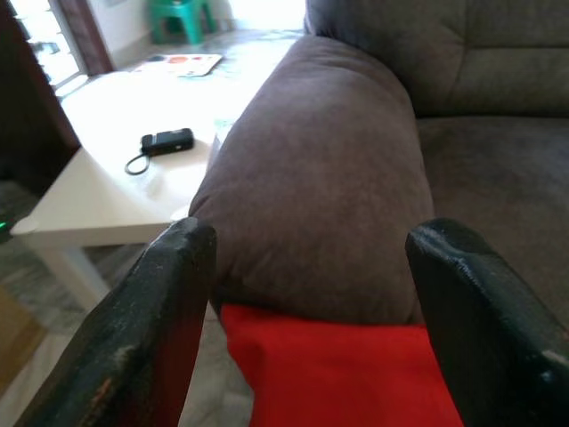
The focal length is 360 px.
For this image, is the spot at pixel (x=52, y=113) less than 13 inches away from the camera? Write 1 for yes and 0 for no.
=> 0
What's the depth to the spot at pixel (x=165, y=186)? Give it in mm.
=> ~740 millimetres
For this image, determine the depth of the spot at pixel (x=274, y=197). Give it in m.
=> ~0.336 metres
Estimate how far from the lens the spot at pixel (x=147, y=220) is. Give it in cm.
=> ~67.1 centimetres
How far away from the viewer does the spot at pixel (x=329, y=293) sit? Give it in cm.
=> ~32.2 centimetres
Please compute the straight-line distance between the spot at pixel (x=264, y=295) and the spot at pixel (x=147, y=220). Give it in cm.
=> ~41.3 centimetres
